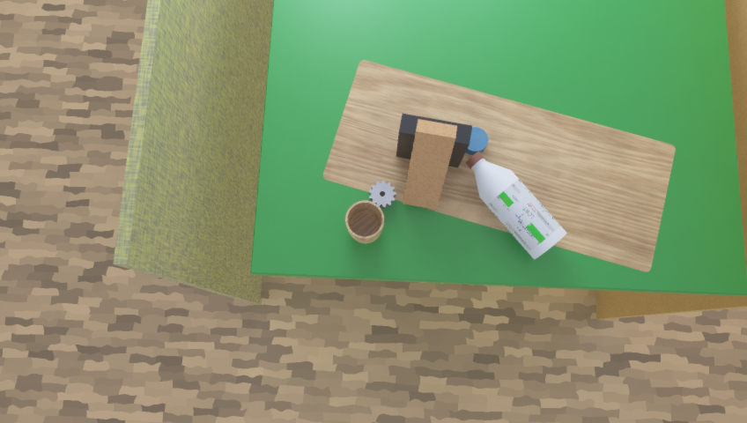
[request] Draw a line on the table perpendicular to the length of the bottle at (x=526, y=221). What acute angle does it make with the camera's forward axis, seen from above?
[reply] 51 degrees
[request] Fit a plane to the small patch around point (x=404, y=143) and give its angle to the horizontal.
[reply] 90 degrees
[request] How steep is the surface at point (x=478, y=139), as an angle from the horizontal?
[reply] 0 degrees
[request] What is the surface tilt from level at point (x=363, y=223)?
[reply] 0 degrees
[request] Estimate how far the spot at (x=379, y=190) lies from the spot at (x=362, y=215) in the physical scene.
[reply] 2.0 in
